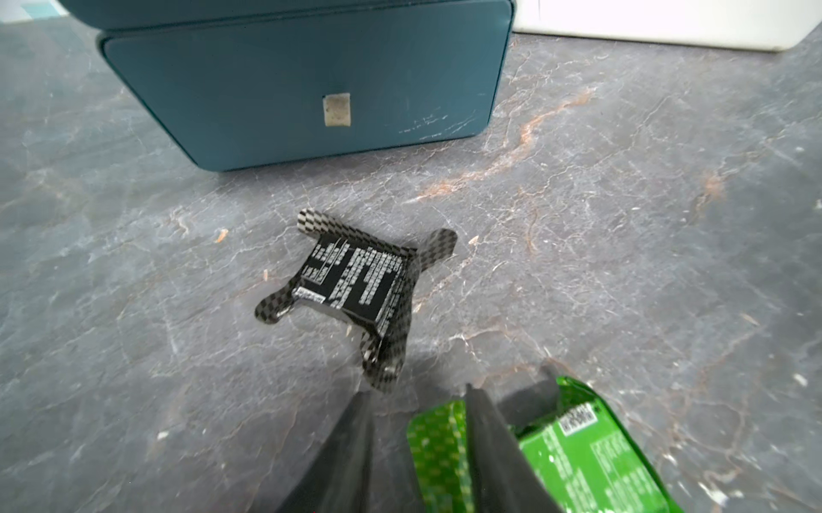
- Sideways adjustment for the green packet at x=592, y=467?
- 6cm to the right
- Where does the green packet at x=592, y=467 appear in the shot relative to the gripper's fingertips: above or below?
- below
